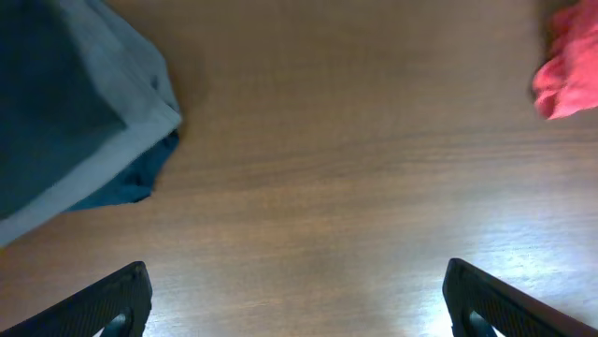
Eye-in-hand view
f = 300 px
remaining end effector advance to the grey garment at pixel column 117, row 64 (mm)? Answer in a sentence.
Ignoring sideways offset, the grey garment at pixel column 117, row 64 is ahead of the fingertips along the approach axis by 303 mm.
Where is the grey garment at pixel column 117, row 64 left-right relative to the gripper fingers, and how far (mm)? Answer in a sentence.
The side offset from the fingertips to the grey garment at pixel column 117, row 64 works out to 217 mm to the left.
Up or down, going by the wrist camera, to point the end effector at the grey garment at pixel column 117, row 64? Answer in a sentence.
As shown by the wrist cam, the gripper reaches the grey garment at pixel column 117, row 64 in aim by moving up.
